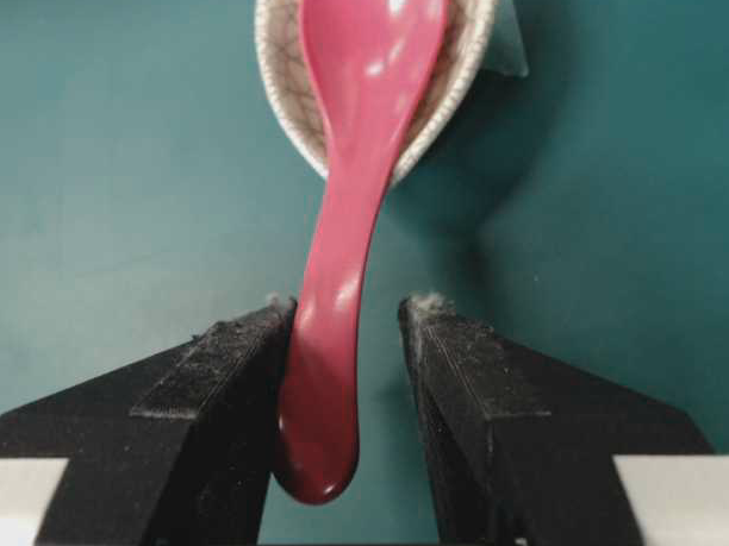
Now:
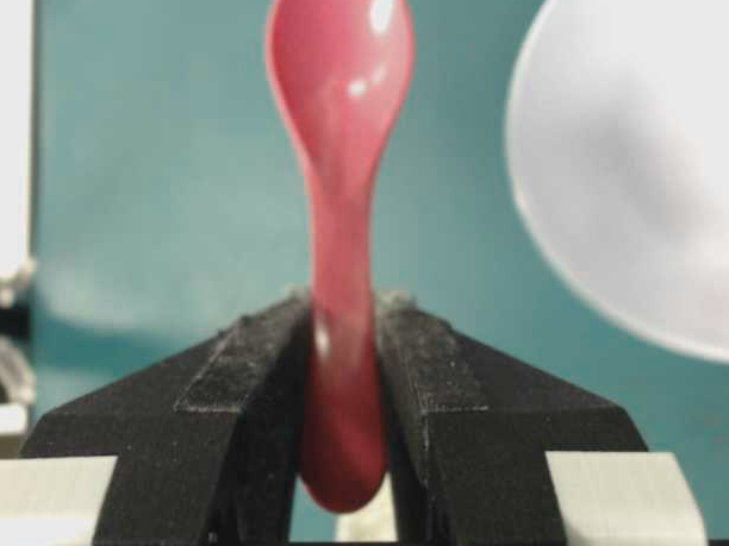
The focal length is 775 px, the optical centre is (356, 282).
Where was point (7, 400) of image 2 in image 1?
out of view
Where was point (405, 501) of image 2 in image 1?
on the gripper
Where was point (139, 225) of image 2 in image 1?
out of view
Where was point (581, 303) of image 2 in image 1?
out of view
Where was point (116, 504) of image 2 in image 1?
on the gripper
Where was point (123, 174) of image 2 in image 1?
out of view
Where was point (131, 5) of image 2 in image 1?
out of view
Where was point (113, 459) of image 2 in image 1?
on the gripper
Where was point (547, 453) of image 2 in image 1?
on the gripper
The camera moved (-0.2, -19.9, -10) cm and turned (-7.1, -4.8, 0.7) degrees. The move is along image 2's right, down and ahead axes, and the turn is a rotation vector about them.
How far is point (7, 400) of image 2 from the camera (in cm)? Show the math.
Same point in image 1: out of view, so can't triangulate
Depth by eye ≈ 40.6 cm
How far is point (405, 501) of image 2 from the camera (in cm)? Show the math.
Same point in image 1: it moves with the camera, so can't triangulate
Depth by eye ≈ 11.3 cm
